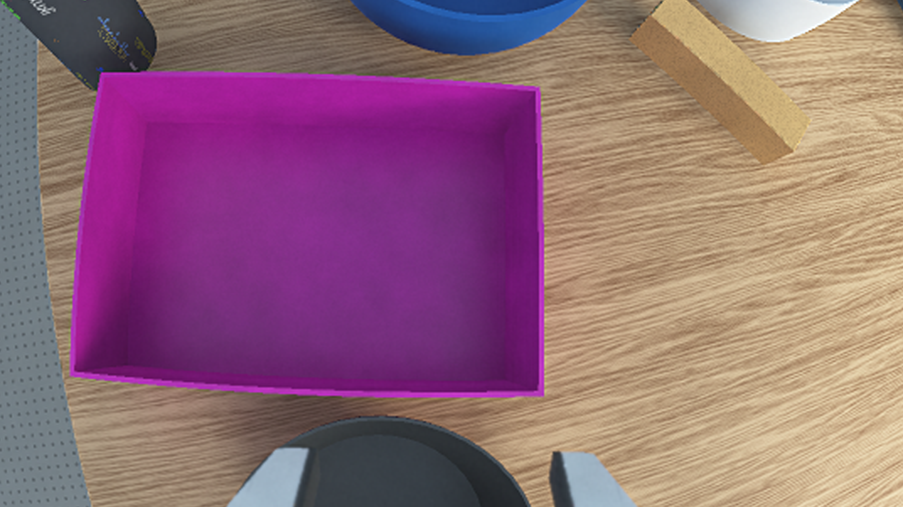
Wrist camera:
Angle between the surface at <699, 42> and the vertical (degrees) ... 89
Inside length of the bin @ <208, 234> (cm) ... 20
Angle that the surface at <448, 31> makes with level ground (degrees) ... 87
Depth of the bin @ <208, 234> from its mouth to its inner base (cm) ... 7
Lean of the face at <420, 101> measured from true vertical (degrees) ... 0
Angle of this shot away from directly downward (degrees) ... 11
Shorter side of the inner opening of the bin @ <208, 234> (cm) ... 13
